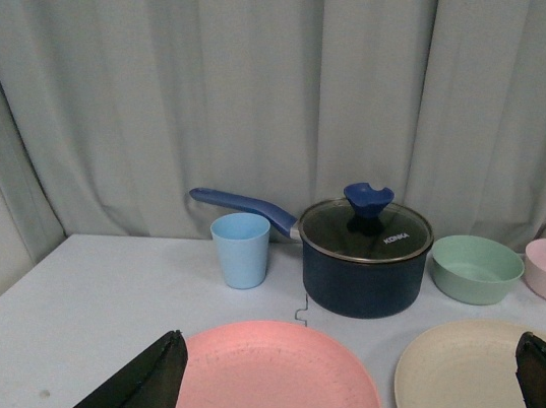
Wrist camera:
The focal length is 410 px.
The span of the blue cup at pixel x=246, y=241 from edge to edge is 2.6 inches.
